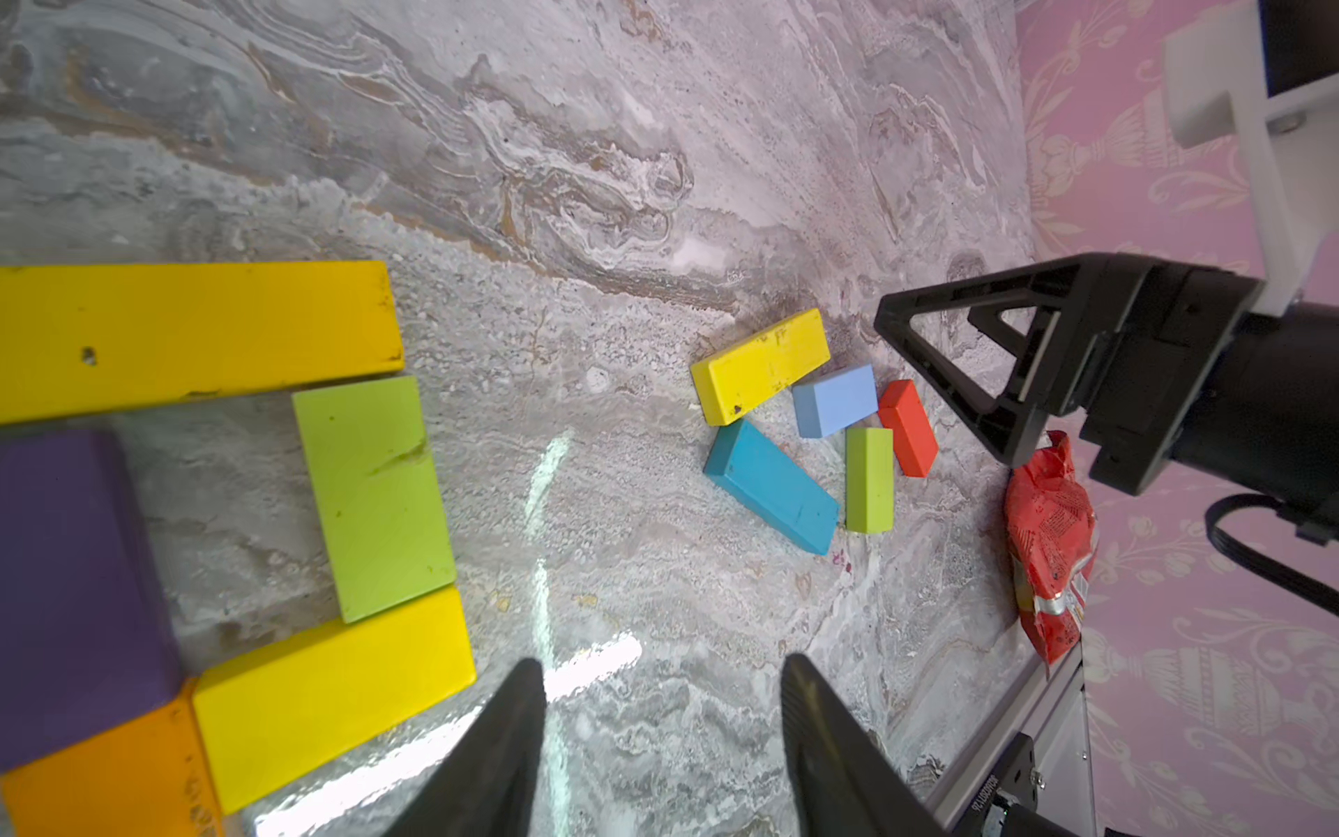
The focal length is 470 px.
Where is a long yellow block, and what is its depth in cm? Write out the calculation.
Location: (750, 370)
Edge pixels: (749, 338), (776, 393)
Size in the image = sqrt((776 - 749)^2 + (393 - 338)^2) = 61 px
True size: about 2.9 cm
Depth = focal length * true size / size in the image = 470 * 2.9 / 61 = 22.3 cm
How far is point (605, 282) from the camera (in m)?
0.20
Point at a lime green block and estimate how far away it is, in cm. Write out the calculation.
Location: (360, 423)
Edge pixels: (352, 383), (402, 601)
Size in the image = sqrt((402 - 352)^2 + (601 - 383)^2) = 224 px
True size: about 6.0 cm
Depth = focal length * true size / size in the image = 470 * 6.0 / 224 = 12.6 cm
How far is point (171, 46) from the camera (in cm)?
12.1
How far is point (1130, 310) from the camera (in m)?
0.14
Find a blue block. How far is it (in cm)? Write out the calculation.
Location: (750, 469)
Edge pixels: (754, 513), (796, 465)
Size in the image = sqrt((796 - 754)^2 + (513 - 465)^2) = 64 px
True size: about 3.2 cm
Depth = focal length * true size / size in the image = 470 * 3.2 / 64 = 23.5 cm
